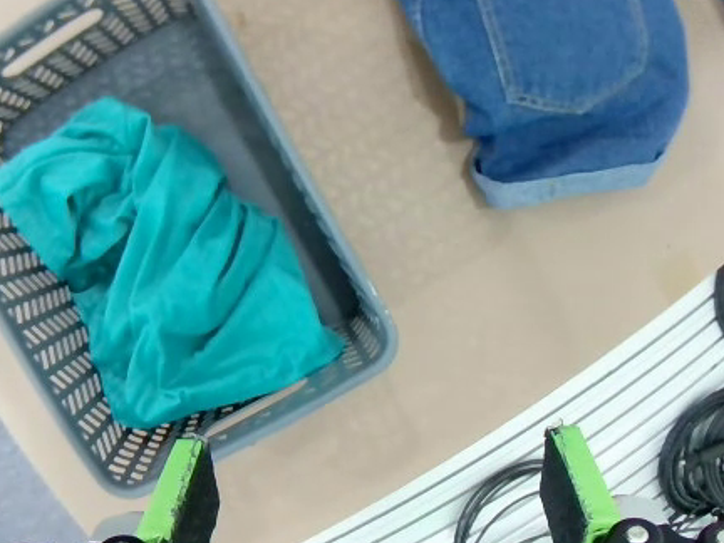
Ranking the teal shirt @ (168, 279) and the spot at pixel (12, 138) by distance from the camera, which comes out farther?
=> Probably the spot at pixel (12, 138).
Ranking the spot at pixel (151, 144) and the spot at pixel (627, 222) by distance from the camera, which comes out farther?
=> Probably the spot at pixel (627, 222).
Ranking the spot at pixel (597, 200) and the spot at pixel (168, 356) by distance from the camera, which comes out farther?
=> Probably the spot at pixel (597, 200).
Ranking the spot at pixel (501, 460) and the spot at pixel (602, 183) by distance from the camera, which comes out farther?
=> Probably the spot at pixel (501, 460).
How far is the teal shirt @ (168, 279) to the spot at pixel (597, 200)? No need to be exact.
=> Around 35 cm.
